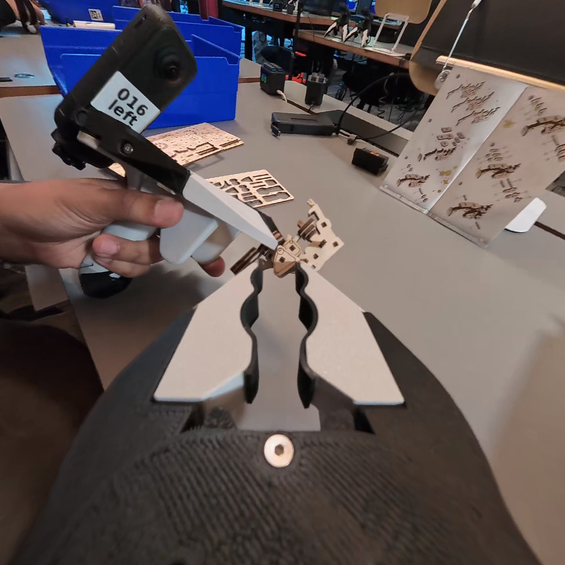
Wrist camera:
In this image, the depth of point column 7, row 329 is roughly 7.8 inches.
In this image, the depth of point column 213, row 170 is roughly 15.0 inches.
In this image, the depth of point column 561, row 507 is roughly 6.2 inches.
In this image, the depth of point column 536, row 528 is roughly 5.9 inches.
In this image, the depth of point column 556, row 149 is roughly 10.7 inches.
In this image, the depth of point column 557, row 288 is roughly 11.7 inches.
The camera is separated from point column 184, row 173 by 5.6 inches.
The distance from point column 184, row 173 to point column 561, row 507 is 12.6 inches.
